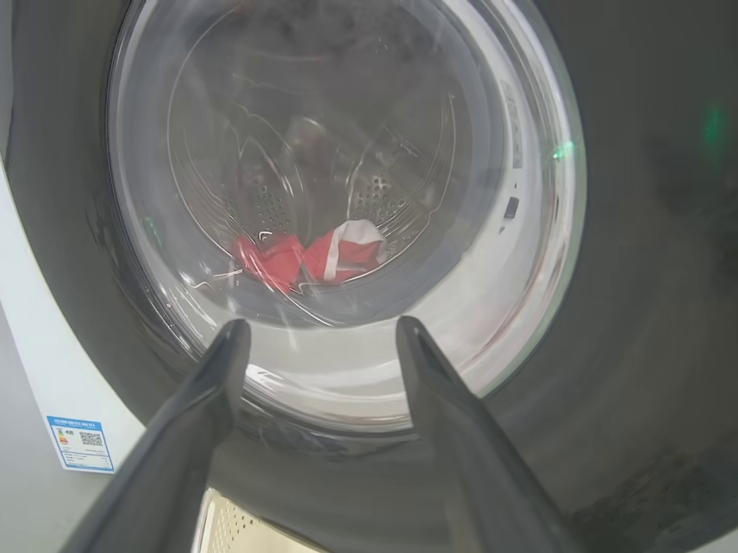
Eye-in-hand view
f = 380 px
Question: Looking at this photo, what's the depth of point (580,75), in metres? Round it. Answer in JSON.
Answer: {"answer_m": 0.26}

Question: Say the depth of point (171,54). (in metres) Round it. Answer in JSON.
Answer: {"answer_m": 0.26}

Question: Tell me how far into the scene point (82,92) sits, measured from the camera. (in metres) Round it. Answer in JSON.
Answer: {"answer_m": 0.23}

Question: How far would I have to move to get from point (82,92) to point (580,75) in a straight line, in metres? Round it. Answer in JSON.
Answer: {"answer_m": 0.34}

